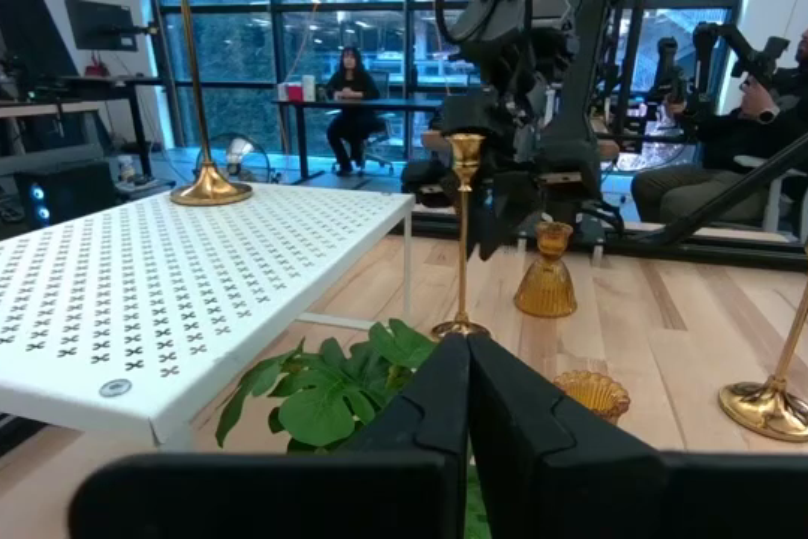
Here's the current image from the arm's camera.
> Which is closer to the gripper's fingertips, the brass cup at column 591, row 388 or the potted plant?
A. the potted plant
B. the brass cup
A
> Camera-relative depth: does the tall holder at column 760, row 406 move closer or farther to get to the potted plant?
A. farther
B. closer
B
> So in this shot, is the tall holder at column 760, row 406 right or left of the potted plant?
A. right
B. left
A
